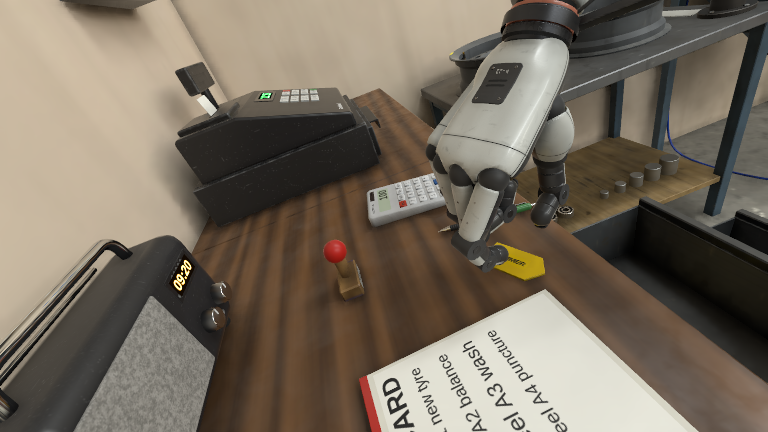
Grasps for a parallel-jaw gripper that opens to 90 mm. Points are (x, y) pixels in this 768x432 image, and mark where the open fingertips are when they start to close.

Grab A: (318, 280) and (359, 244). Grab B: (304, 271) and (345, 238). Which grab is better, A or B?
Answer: A

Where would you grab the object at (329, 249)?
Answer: [[322, 268], [358, 254]]

